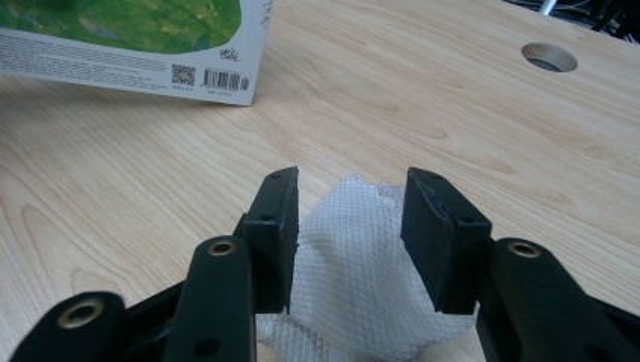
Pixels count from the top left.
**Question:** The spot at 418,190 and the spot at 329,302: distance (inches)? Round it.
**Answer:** About 3 inches.

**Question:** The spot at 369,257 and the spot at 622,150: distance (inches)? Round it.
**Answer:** About 9 inches.

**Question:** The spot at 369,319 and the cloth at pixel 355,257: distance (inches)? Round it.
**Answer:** About 1 inch.

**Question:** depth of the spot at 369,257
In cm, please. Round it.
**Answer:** About 14 centimeters.

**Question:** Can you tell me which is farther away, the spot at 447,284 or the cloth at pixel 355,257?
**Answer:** The cloth at pixel 355,257.

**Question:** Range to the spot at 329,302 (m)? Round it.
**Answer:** About 0.14 meters.

